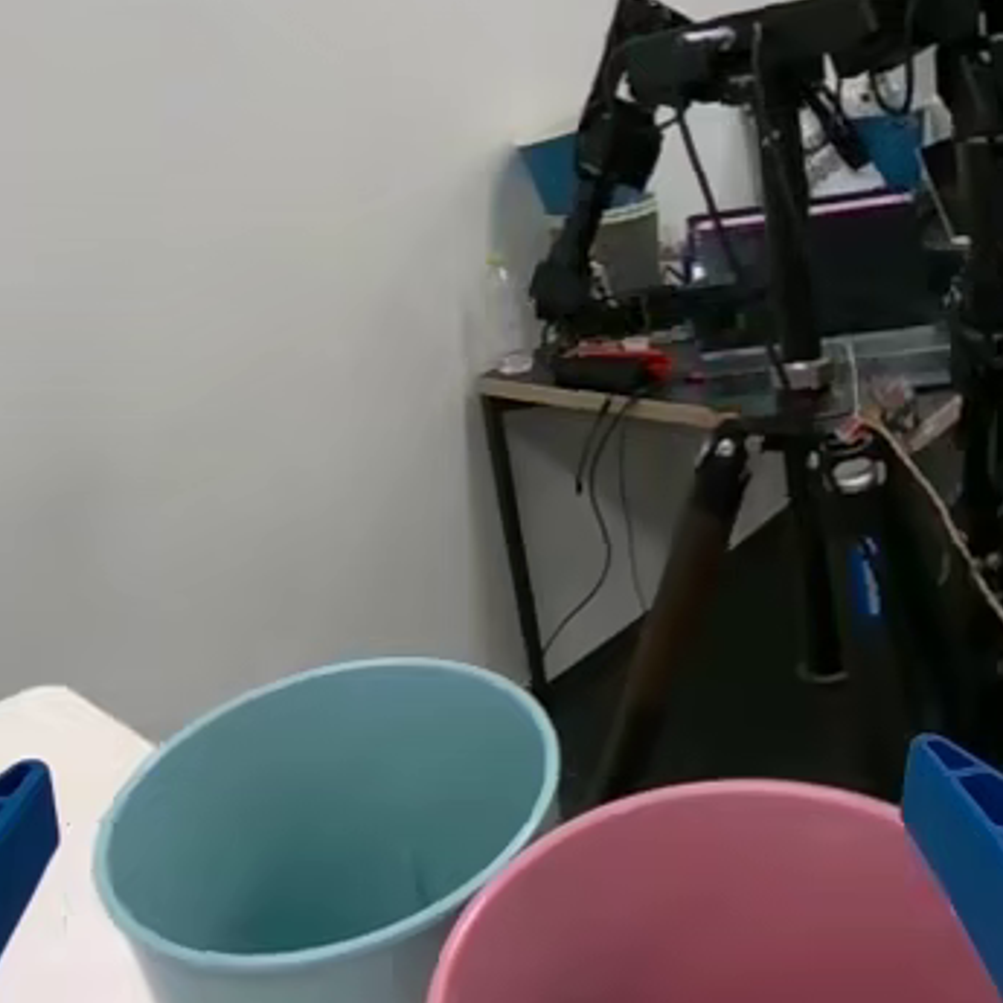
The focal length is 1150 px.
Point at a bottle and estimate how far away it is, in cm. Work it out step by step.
Pixel: (501, 312)
Edges: (498, 256), (511, 374)
Size in the image = sqrt((511 - 498)^2 + (374 - 256)^2) = 119 px
Physical size ≈ 20.6 cm
Distance from the camera = focal length * physical size / size in the image = 1150 * 20.6 / 119 = 199.1 cm
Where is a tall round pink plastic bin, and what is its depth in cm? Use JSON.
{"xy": [812, 969], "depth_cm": 36.2}
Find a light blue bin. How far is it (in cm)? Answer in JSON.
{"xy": [289, 899], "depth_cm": 48.6}
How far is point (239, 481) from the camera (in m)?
1.703
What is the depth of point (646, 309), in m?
1.146
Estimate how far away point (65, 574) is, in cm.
153.9
